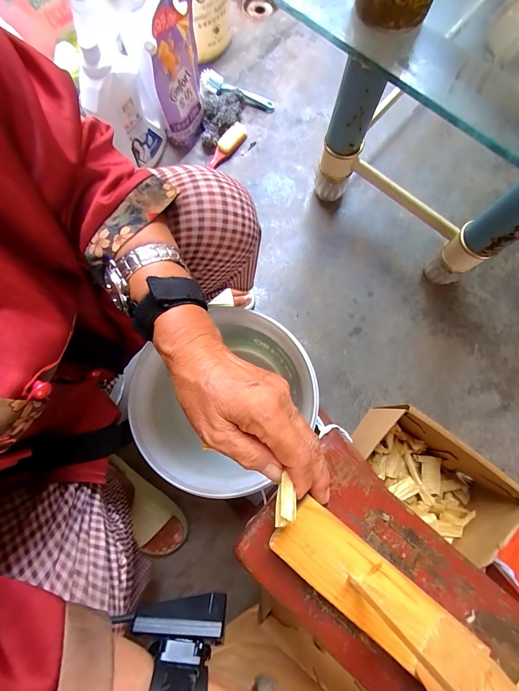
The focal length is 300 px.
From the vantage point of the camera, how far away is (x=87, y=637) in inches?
7.84

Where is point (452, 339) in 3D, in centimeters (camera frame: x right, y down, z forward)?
(44.2, -1.3, 69.9)

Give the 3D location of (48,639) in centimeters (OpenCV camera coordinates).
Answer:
(-13.1, 18.2, 18.9)

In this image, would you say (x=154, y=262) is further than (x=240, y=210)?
No

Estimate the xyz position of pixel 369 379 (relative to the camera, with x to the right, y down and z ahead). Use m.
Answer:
(0.238, 0.074, 0.662)

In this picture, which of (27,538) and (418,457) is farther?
(418,457)

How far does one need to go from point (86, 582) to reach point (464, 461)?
47.7 cm

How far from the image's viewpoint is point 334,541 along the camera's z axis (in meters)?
0.218

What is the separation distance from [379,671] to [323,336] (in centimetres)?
55.1

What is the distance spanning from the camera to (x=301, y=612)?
224mm

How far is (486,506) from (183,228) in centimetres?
57.0

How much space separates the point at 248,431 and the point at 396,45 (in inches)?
14.67

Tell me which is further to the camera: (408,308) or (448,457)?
(408,308)

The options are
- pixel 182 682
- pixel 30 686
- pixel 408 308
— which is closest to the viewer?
pixel 30 686

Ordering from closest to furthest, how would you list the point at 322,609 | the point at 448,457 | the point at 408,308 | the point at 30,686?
the point at 30,686
the point at 322,609
the point at 448,457
the point at 408,308

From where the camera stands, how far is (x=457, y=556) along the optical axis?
9.26 inches

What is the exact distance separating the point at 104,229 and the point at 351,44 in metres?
0.278

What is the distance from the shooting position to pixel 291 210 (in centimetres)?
74.8

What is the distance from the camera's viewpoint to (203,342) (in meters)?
0.233

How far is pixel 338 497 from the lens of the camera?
242 mm

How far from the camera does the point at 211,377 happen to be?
0.212 m

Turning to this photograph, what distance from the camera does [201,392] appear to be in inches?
8.25

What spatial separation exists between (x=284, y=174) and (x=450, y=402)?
0.676 meters
